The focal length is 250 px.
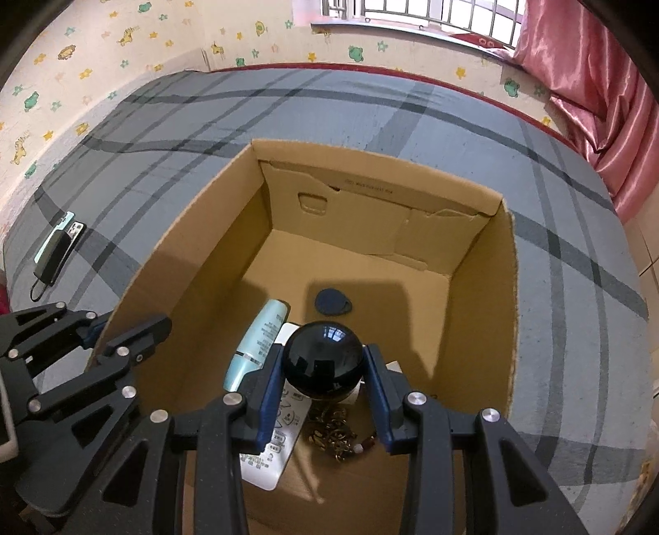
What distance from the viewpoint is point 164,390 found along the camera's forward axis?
0.171 metres

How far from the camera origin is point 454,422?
6.7cm

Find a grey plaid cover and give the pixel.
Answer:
(577,309)

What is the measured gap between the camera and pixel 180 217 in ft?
0.483

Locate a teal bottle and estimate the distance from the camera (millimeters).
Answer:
[258, 342], 193 millimeters

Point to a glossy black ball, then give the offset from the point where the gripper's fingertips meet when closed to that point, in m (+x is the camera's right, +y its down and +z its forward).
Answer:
[323,360], offset (-0.002, -0.005, -0.026)

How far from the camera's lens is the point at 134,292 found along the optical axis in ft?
0.410

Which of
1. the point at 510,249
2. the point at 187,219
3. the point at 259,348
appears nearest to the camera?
the point at 510,249

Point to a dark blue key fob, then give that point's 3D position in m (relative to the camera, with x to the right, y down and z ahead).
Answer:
(333, 303), at (0.007, 0.016, 0.231)

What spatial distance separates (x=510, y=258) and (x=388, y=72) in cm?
113.5

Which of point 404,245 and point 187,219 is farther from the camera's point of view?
point 404,245

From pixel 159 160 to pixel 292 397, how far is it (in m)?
0.541

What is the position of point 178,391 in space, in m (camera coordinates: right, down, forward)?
(-0.136, 0.098, 0.192)

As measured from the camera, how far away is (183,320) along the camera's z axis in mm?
178

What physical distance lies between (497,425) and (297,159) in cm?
21.9

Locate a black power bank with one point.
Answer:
[58,243]

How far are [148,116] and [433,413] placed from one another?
42.12 inches

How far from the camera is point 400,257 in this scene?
9.71 inches

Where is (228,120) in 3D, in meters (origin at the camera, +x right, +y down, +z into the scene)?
(-0.228, -0.390, 0.473)

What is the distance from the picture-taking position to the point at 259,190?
220 millimetres

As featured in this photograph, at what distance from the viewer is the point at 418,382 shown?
195 millimetres

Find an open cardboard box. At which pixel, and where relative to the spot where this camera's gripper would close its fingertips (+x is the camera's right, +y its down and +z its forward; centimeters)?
(501, 288), offset (10.8, -3.5, 0.1)

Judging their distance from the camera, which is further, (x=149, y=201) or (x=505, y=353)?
(x=149, y=201)
